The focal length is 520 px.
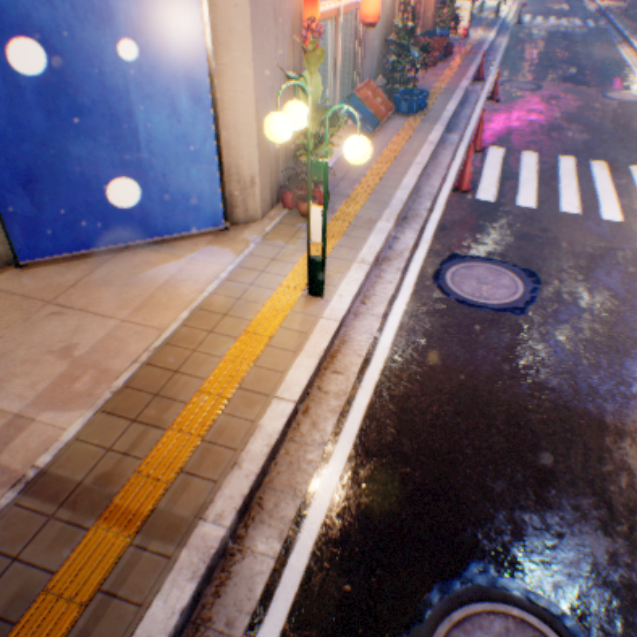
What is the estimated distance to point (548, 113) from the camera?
1430cm

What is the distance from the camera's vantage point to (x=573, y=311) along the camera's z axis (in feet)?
21.5

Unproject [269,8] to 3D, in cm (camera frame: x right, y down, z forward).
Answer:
(-63, -399, 683)

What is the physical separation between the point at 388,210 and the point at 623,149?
24.1ft

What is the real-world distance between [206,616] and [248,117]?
19.4ft

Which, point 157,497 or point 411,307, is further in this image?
point 411,307

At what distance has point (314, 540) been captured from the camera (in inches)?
157

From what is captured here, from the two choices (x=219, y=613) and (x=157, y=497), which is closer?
(x=219, y=613)

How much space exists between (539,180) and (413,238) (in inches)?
155

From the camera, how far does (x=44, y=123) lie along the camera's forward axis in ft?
19.4

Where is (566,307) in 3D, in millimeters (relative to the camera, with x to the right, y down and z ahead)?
(3240, -129, 6609)

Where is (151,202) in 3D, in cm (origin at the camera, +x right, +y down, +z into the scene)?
(-217, -150, 689)

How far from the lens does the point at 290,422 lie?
4828 mm

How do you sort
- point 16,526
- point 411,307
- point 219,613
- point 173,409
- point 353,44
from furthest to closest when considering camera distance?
point 353,44, point 411,307, point 173,409, point 16,526, point 219,613

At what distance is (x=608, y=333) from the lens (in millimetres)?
6175

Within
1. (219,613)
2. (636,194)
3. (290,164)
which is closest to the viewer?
(219,613)

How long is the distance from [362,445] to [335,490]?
56cm

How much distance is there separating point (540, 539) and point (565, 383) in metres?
2.00

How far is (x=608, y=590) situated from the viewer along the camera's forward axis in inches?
144

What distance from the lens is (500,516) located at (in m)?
4.15

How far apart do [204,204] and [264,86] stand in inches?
70.5

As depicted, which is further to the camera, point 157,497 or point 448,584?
point 157,497

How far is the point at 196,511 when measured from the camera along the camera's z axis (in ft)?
12.9
